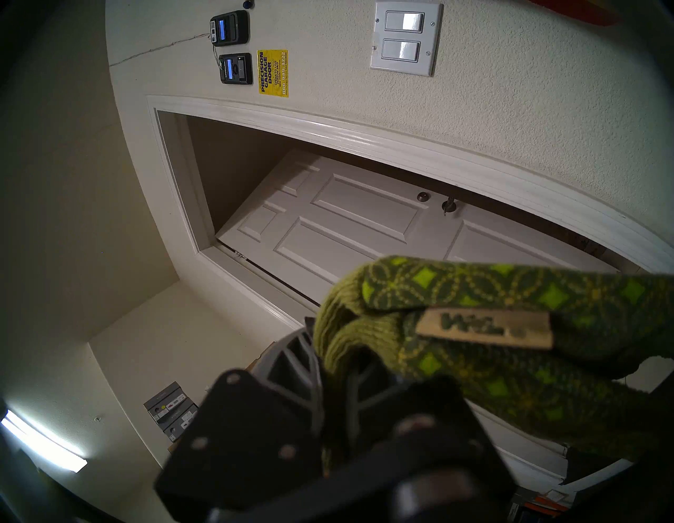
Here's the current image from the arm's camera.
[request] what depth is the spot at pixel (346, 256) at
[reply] 125.0 centimeters
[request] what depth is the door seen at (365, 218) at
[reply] 132.9 centimeters
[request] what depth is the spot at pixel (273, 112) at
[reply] 59.1 centimeters
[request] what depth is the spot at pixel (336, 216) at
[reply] 136.8 centimeters
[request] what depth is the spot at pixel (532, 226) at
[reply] 112.4 centimeters
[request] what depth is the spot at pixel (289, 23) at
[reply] 45.1 centimeters
